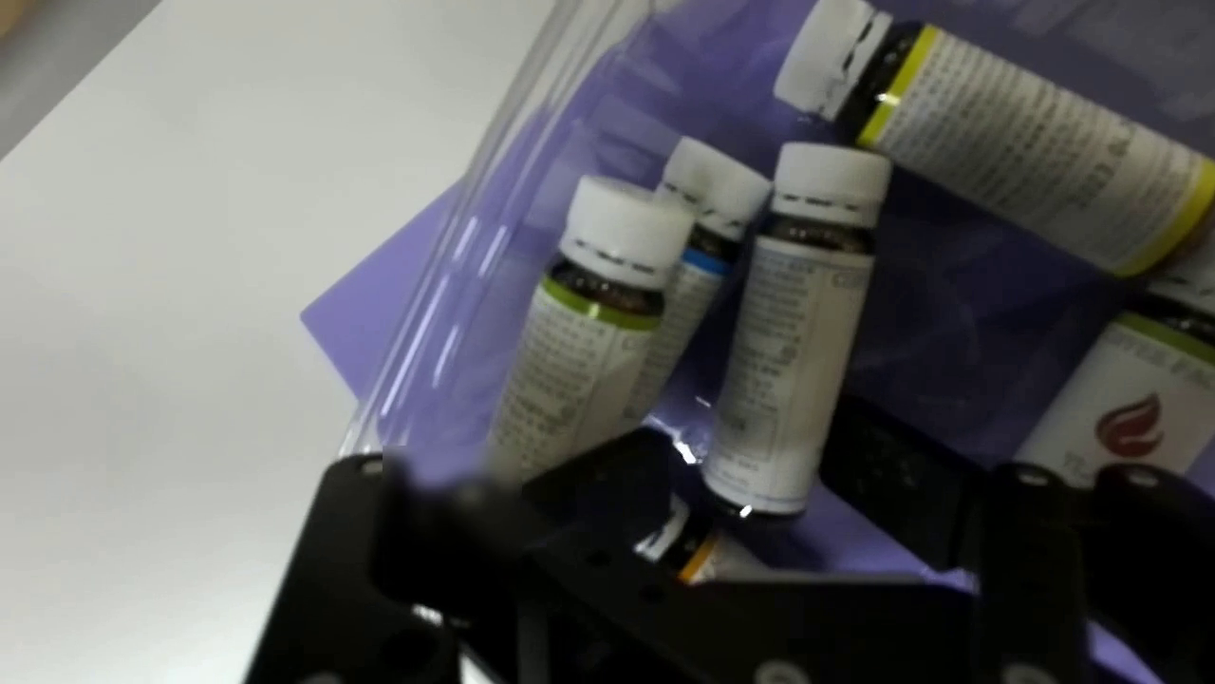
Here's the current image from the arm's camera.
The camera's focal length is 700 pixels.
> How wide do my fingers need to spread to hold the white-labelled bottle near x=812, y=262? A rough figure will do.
Approx. 2 centimeters
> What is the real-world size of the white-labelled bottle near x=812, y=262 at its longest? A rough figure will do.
Approx. 7 centimeters
